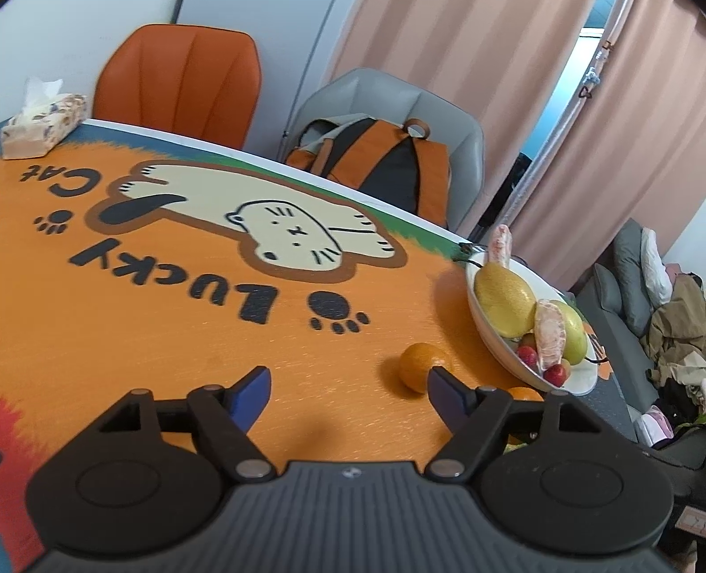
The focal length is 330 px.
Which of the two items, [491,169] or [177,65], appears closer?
[177,65]

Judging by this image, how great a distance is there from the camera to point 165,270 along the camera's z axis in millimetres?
233

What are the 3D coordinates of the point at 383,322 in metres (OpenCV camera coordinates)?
(0.026, 0.031, 0.286)

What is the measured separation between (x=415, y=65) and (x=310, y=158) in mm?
921

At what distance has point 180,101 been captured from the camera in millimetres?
750

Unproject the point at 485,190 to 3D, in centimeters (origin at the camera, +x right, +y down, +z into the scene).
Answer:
(66.0, -48.3, 150.9)

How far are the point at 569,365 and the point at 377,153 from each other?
1.798ft

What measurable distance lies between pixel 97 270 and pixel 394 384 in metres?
0.252

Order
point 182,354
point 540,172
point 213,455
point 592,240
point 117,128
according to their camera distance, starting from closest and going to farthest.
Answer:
1. point 213,455
2. point 182,354
3. point 117,128
4. point 540,172
5. point 592,240

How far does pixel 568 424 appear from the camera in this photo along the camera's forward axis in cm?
7.7

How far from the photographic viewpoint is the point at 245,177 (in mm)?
379

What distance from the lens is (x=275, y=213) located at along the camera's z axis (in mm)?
345

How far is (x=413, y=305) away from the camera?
0.320 meters

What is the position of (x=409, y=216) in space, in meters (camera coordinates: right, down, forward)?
(0.083, -0.102, 0.470)

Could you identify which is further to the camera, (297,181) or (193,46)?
(193,46)

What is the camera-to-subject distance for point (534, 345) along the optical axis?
294 millimetres

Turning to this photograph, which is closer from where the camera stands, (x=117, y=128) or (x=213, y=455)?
(x=213, y=455)

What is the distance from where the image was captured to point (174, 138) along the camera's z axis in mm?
401

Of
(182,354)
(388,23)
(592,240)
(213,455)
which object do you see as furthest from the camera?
(592,240)

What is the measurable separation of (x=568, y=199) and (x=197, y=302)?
181.8 cm

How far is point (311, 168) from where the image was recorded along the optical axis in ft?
2.098

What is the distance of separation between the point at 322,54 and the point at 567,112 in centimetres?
118.1

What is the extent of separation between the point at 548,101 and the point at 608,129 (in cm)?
38.1
